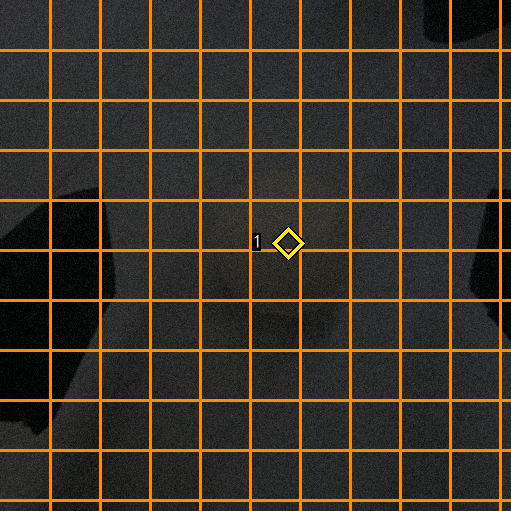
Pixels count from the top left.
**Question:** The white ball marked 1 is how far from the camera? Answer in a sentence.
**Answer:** Seen from the camera, the white ball marked 1 lies at a depth of 11.0 cm.

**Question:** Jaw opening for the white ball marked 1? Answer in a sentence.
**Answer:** The width of the white ball marked 1 is 3.8 cm.

